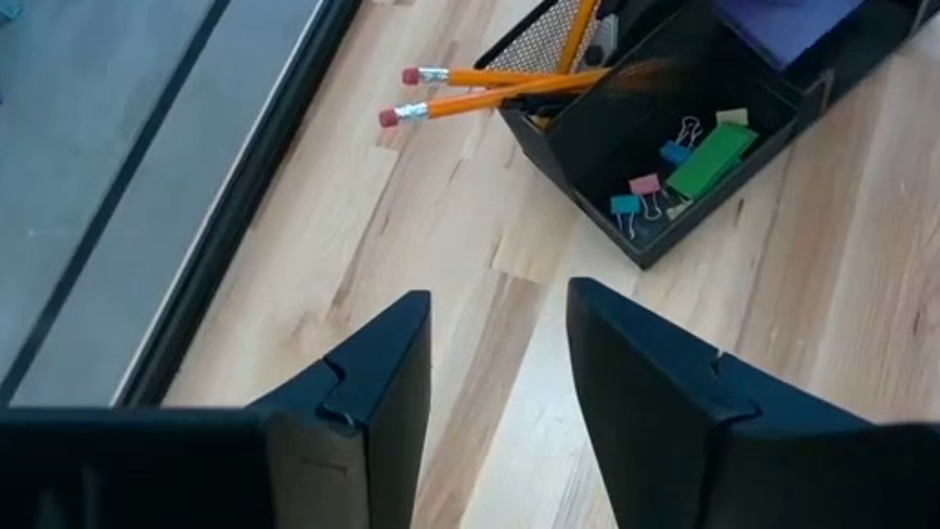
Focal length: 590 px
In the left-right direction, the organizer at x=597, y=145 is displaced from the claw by 6.5 cm right.
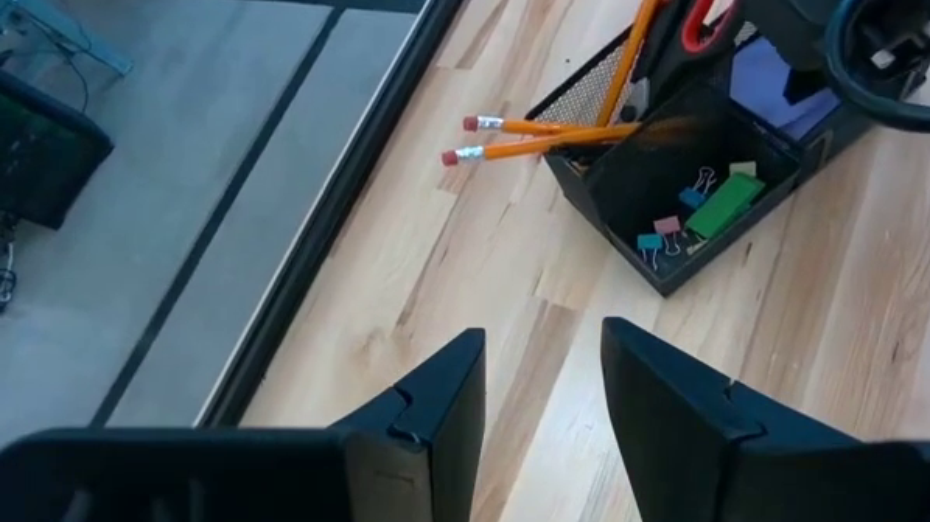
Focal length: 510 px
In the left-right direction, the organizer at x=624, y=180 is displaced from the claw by 5.9 cm right.
